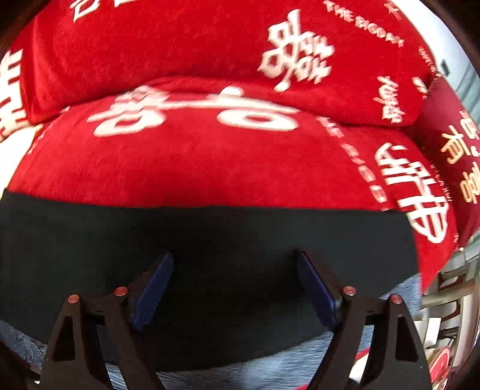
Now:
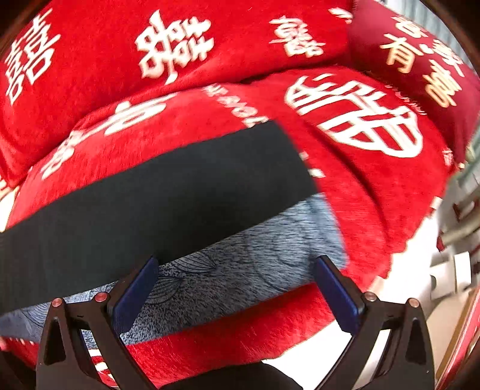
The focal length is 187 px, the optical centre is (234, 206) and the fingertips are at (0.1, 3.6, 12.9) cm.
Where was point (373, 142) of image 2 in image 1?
[424, 227]
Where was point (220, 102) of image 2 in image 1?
[345, 150]
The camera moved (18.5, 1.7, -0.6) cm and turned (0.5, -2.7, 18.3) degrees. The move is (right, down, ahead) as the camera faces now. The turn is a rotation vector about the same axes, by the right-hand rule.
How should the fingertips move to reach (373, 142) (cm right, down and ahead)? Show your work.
Same point in image 1: (424, 227)
Lens distortion: too large to triangulate
Depth ≈ 21.4 cm
Right of the camera ≈ 21.1 cm
Down from the camera ≈ -9.8 cm
Offset = (right, down, depth) - fingertips = (21.1, -9.8, 21.4) - (0.1, 3.6, 12.9) = (21.0, -13.4, 8.5) cm
Is that point where the fingertips would close? no
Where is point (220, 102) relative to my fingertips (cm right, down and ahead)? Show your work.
Same point in image 1: (345, 150)
Lens distortion: too large to triangulate
Depth ≈ 26.9 cm
Right of the camera ≈ -2.3 cm
Down from the camera ≈ -17.0 cm
Offset = (right, down, depth) - fingertips = (-2.3, -17.0, 26.9) - (0.1, 3.6, 12.9) = (-2.4, -20.6, 14.0) cm
Is that point where the fingertips would close? no
